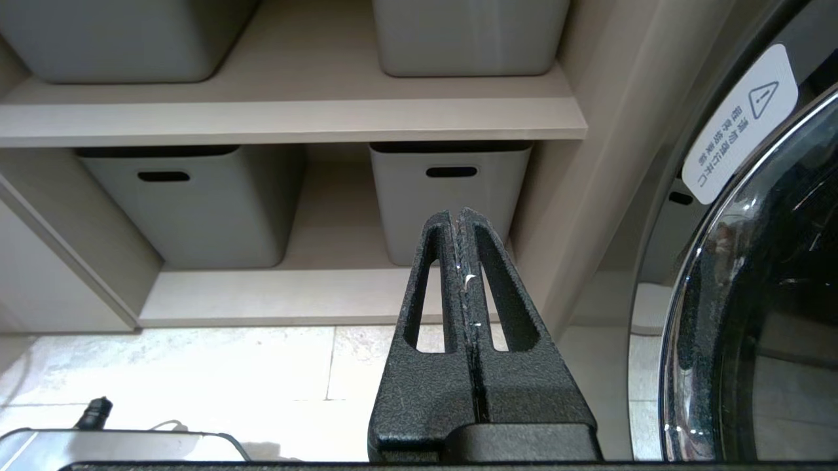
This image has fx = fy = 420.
How long is the washer label @ (757, 105), measured along its longest visible side? Give it in mm. No need to be exact.
roughly 92 millimetres
